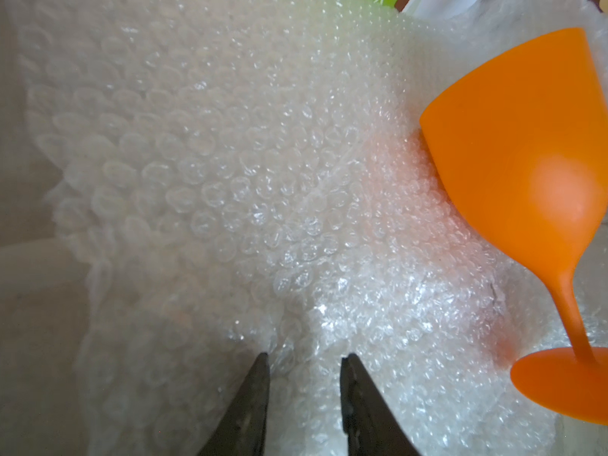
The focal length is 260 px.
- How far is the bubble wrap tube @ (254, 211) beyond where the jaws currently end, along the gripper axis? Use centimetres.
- About 4.0cm.
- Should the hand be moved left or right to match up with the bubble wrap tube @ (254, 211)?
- Left.
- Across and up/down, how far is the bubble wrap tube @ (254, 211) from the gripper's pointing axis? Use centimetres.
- Left: 2.3cm and up: 4.2cm.
